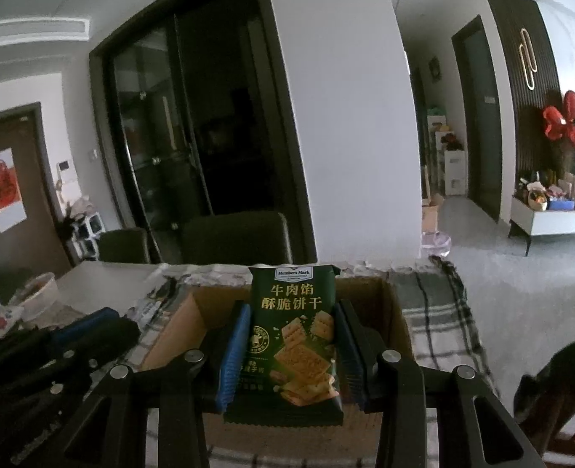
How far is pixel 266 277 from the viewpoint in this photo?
13.8 cm

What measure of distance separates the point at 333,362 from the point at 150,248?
85.29 inches

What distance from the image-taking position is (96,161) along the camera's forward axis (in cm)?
165.1

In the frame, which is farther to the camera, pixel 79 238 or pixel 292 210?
pixel 79 238

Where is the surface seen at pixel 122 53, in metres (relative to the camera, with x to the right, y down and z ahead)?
(-1.276, -1.387, 1.333)

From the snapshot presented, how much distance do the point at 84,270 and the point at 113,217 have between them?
1.166 m

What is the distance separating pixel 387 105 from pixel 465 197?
247.8 cm

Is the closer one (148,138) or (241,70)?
(241,70)

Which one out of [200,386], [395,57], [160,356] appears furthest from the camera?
[395,57]

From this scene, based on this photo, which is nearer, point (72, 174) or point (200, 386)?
point (200, 386)

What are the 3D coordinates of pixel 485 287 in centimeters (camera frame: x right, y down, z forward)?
(126.8, 34.0, 129.1)

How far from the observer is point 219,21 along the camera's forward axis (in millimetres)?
1181

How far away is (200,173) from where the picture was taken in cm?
158.4

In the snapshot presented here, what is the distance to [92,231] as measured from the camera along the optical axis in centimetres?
177.4

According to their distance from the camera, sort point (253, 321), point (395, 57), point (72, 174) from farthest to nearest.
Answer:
1. point (72, 174)
2. point (395, 57)
3. point (253, 321)

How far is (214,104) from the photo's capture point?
4.649 ft

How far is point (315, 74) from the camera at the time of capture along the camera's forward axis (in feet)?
3.520

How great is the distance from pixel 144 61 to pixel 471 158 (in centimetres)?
348.7

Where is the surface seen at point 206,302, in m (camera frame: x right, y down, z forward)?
(-0.099, 0.083, 0.301)

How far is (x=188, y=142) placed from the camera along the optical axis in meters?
1.502

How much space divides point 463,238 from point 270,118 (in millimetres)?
1831

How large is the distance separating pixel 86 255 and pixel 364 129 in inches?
96.38

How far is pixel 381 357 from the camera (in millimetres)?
72
